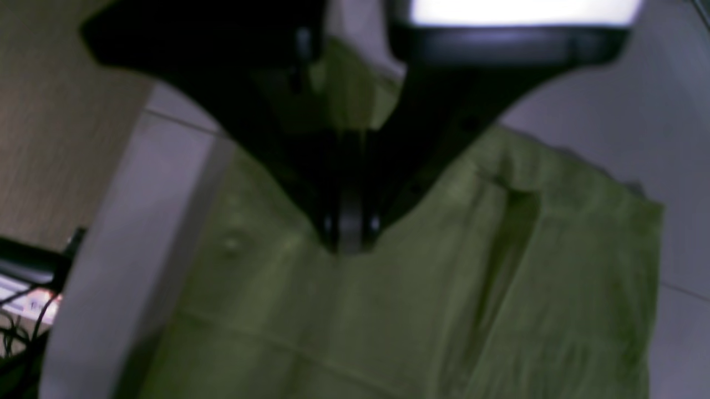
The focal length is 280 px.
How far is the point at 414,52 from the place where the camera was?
4.2cm
